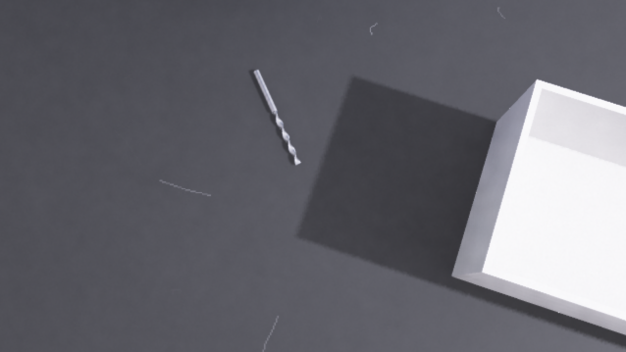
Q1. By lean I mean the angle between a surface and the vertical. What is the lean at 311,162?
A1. ~90°

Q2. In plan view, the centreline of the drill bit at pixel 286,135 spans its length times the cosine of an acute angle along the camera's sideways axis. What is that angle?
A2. ~66°

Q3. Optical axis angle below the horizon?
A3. ~79°

